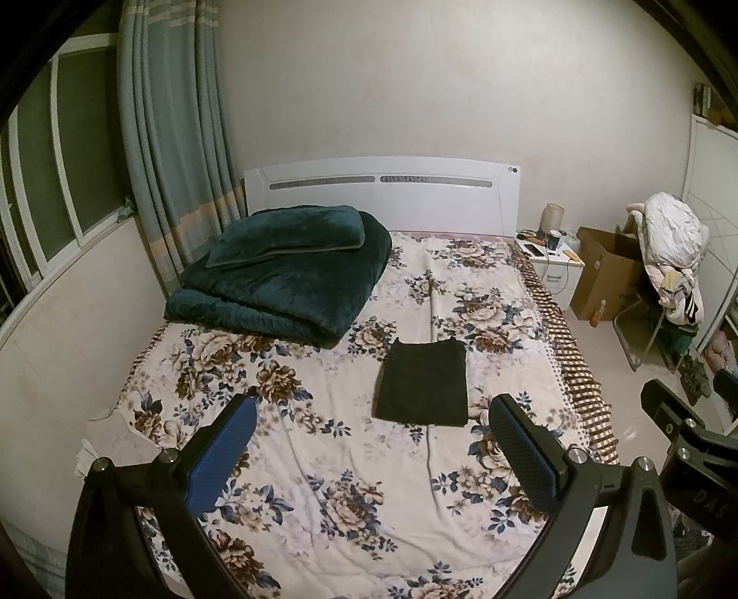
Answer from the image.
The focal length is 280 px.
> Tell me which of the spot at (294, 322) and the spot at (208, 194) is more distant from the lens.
the spot at (208, 194)
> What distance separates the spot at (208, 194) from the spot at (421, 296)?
136.6 centimeters
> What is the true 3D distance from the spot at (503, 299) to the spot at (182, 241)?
159.4 centimeters
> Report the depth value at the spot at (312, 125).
139.5 centimeters
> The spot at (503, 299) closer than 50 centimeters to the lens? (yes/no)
no
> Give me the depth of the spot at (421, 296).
114.2 centimeters
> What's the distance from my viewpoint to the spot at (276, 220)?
113.7 centimeters
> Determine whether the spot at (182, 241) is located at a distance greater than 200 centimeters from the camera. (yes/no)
no
